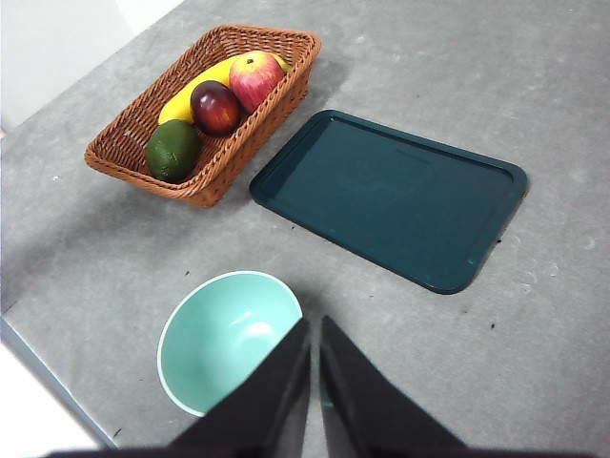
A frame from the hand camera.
**Lateral offset, tool tip to the dark teal tray located at column 420, row 205 (inches)?**
4.3 inches right

**Robot self-check: advance 30 inches in gripper direction; still short of the dark teal tray located at column 420, row 205? True or false?**
false

